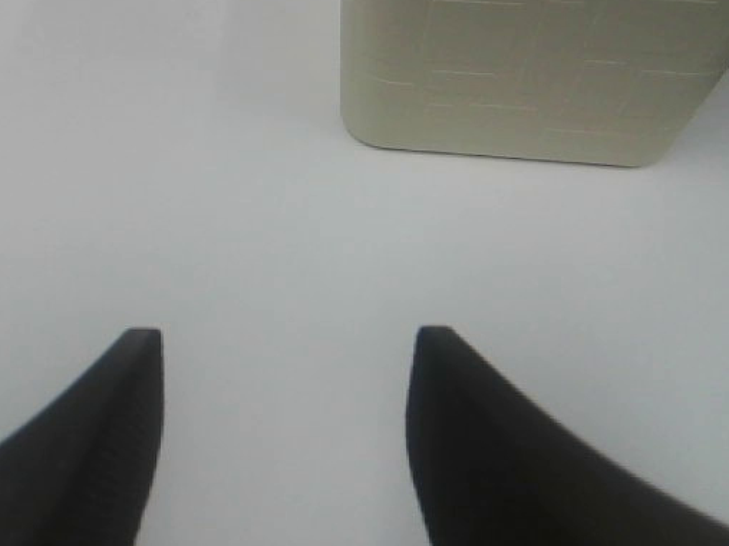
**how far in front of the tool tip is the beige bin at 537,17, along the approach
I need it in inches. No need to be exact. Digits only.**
10

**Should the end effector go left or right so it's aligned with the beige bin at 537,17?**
right

